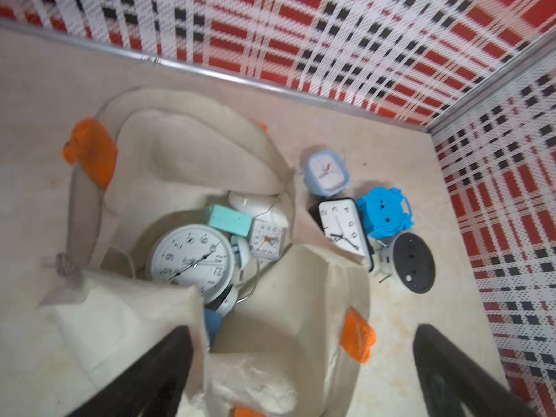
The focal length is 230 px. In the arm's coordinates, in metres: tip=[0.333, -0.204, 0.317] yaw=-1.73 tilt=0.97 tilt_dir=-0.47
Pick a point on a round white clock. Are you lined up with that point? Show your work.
Round white clock: at (193, 258)
Where the gripper would land if lowered straight down: (221, 326)
Error right in the picture ≈ -0.051 m
Error up in the picture ≈ 0.080 m
Picture right, in the arm's axes = (cos(yaw), sin(yaw)) = (cos(-1.73), sin(-1.73)) = (-0.159, -0.987)
Picture up, in the arm's axes = (-sin(yaw), cos(yaw)) = (0.987, -0.159)
Move = error right × picture right + error up × picture up = -0.051 × (-0.159, -0.987) + 0.080 × (0.987, -0.159) = (0.087, 0.038) m
New position = tip + move = (0.333, -0.204) + (0.087, 0.038) = (0.420, -0.166) m
Distance to move = √(0.087² + 0.038²) = 0.095 m
Lined up (within 0.02 m)? 0.095 ≥ 0.02, so no
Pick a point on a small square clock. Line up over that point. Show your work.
Small square clock: at (268, 238)
Where the gripper would land if lowered straight down: (221, 326)
Error right in the picture ≈ 0.052 m
Error up in the picture ≈ 0.119 m
Picture right, in the arm's axes = (cos(yaw), sin(yaw)) = (cos(-1.73), sin(-1.73)) = (-0.159, -0.987)
Picture up, in the arm's axes = (-sin(yaw), cos(yaw)) = (0.987, -0.159)
Move = error right × picture right + error up × picture up = 0.052 × (-0.159, -0.987) + 0.119 × (0.987, -0.159) = (0.109, -0.070) m
New position = tip + move = (0.333, -0.204) + (0.109, -0.070) = (0.442, -0.274) m
Distance to move = √(0.109² + (-0.070)²) = 0.130 m
Lined up to begin with (within 0.02 m)? 0.130 ≥ 0.02, so no
